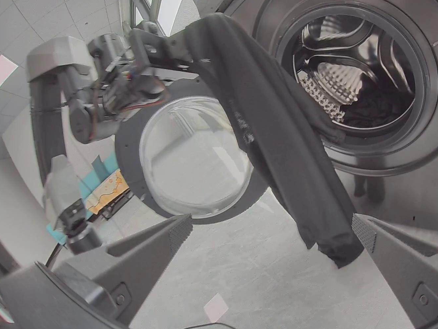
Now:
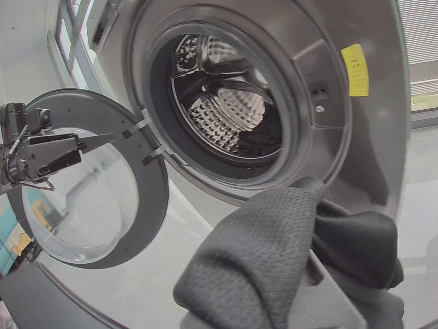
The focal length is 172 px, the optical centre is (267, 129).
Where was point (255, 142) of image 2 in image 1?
[363, 115]
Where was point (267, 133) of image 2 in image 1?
[376, 107]
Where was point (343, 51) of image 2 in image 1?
out of view
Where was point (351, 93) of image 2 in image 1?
out of view
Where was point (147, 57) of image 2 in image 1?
[284, 33]
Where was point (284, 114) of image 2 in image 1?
[421, 87]
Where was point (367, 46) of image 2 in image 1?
out of view
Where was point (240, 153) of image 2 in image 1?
[349, 124]
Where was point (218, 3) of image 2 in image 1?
out of view
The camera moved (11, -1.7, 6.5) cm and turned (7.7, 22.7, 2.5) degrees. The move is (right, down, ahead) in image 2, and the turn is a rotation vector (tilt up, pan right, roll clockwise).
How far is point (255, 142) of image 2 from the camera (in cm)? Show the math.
Same point in image 1: (363, 115)
Lens distortion: too large to triangulate
Depth ~ 44.3 cm
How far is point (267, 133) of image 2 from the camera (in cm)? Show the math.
Same point in image 1: (376, 107)
Lens distortion: too large to triangulate
Depth ~ 43.5 cm
